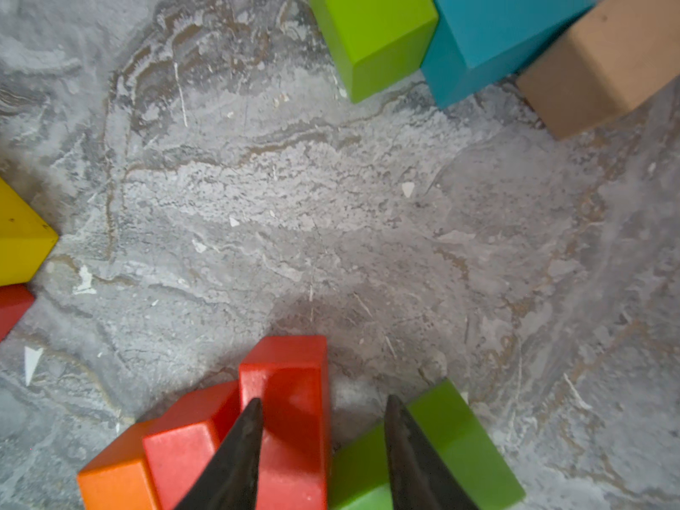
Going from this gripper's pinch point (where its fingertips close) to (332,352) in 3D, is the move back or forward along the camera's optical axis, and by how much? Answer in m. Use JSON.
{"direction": "forward", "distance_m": 0.031}

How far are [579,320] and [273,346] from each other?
0.410ft

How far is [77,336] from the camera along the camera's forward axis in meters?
0.132

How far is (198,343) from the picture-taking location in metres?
0.129

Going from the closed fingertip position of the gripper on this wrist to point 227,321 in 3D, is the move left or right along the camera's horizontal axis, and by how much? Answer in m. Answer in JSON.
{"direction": "left", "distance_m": 0.047}

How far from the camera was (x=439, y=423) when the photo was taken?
10.5 cm

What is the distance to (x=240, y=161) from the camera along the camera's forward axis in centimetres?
12.3

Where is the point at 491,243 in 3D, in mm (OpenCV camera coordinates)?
(62, -5, 120)

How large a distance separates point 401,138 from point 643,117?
92mm

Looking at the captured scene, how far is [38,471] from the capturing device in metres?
0.137

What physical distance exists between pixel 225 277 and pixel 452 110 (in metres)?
0.118

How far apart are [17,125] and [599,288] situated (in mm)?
267

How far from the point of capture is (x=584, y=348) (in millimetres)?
122

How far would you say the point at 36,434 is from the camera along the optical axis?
0.447ft

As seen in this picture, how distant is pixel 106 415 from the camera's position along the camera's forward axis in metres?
0.134

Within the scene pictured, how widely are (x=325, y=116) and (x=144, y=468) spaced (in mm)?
145

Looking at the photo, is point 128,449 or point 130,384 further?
point 130,384

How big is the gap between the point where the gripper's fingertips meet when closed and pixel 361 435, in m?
0.044

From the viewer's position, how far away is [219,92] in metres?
0.121

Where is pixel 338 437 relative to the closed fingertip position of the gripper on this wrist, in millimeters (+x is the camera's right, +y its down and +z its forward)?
(3, 27, 33)

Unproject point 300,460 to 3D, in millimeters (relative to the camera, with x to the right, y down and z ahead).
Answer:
(-14, 64, 96)

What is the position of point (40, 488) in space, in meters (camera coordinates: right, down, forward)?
(-0.152, 0.111, 0.138)

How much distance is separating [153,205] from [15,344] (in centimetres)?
9.9
